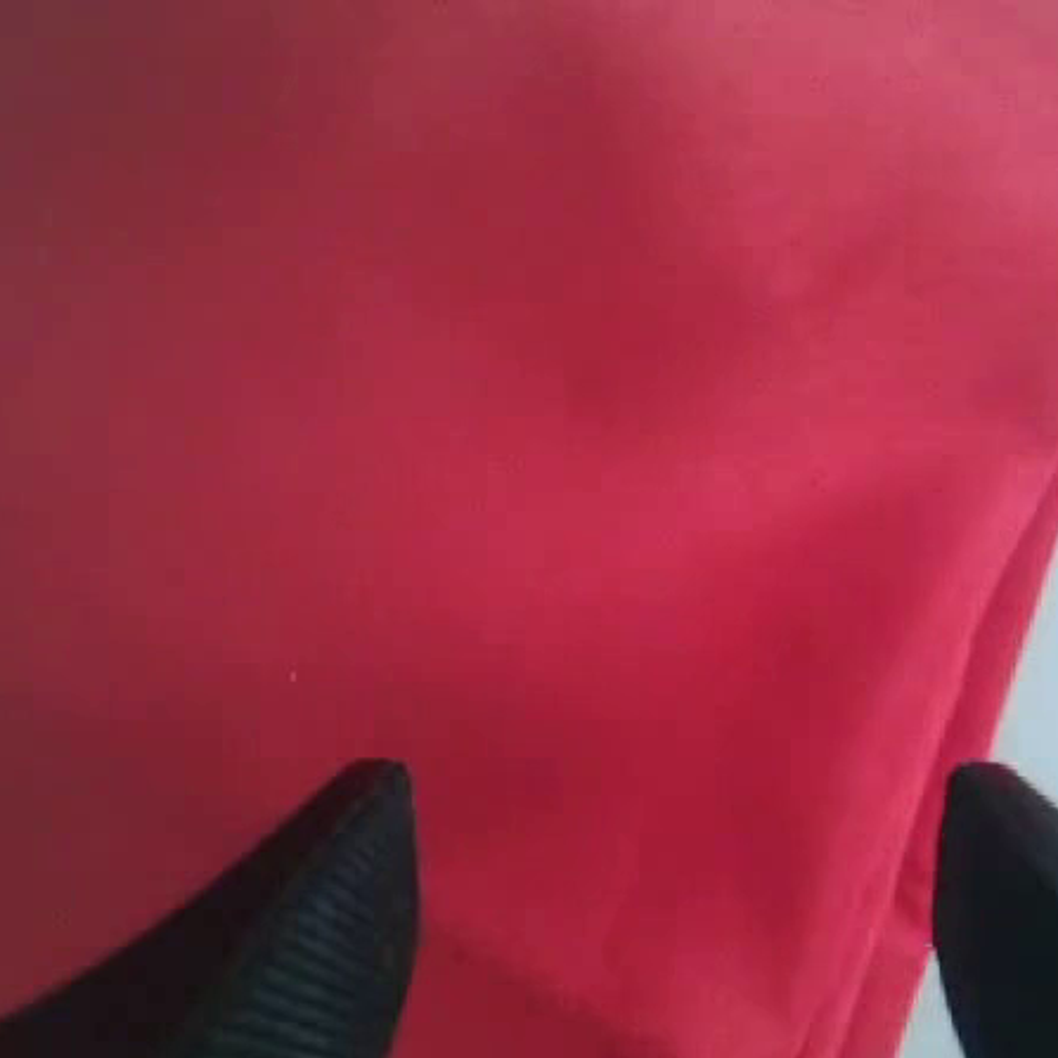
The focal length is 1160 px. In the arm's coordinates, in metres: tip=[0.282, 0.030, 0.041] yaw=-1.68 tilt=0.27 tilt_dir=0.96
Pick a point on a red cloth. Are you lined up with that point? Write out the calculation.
Red cloth: pixel (559, 403)
Where the gripper would land: (756, 687)
Offset right in the picture: about -0.030 m
Offset up in the picture: about 0.039 m
Picture right, in the arm's axes = (cos(yaw), sin(yaw)) = (cos(-1.68), sin(-1.68)) = (-0.109, -0.994)
Picture up, in the arm's axes = (-sin(yaw), cos(yaw)) = (0.994, -0.109)
Move = offset right * picture right + offset up * picture up = -0.030 * (-0.109, -0.994) + 0.039 * (0.994, -0.109) = (0.042, 0.026) m
Goal = tip + move = (0.282, 0.030) + (0.042, 0.026) = (0.324, 0.056) m
Distance to move = sqrt(0.042^2 + 0.026^2) = 0.049 m
Lined up (within 0.02 m)? 0.049 >= 0.02, so no
